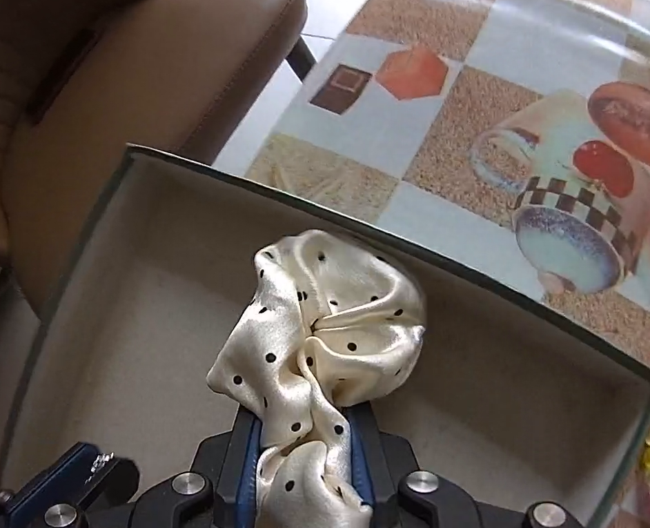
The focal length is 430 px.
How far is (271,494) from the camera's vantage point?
3.42 inches

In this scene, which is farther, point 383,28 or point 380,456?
point 383,28

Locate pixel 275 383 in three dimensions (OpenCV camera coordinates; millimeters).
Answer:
(-12, 29, 101)

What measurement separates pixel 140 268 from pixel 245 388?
10.5 cm

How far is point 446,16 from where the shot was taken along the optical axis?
17.3 cm

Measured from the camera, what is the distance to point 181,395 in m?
0.158

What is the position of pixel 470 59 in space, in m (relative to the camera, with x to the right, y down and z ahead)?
(0.064, -0.090, 0.163)

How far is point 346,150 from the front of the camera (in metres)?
0.170

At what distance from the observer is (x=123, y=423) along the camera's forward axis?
0.164 meters

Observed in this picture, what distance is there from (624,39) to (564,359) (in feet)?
0.505

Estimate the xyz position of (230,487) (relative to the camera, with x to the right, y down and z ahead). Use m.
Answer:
(-0.019, 0.046, 0.077)

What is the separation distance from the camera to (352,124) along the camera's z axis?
0.172 m

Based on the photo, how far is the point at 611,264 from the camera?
126 millimetres

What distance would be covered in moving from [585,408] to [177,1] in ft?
1.916

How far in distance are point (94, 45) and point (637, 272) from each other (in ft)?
2.168

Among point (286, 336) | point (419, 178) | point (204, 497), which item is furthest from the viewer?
point (419, 178)

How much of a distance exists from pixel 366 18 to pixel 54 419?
25.4cm

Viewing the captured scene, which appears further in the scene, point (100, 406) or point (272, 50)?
point (272, 50)

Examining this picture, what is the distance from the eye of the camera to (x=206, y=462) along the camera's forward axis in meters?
0.088

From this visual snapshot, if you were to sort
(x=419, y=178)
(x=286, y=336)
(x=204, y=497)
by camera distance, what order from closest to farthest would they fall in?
(x=204, y=497) < (x=286, y=336) < (x=419, y=178)

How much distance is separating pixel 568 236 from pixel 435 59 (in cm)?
9.5

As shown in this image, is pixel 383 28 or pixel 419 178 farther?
pixel 383 28

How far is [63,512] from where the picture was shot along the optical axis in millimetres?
60
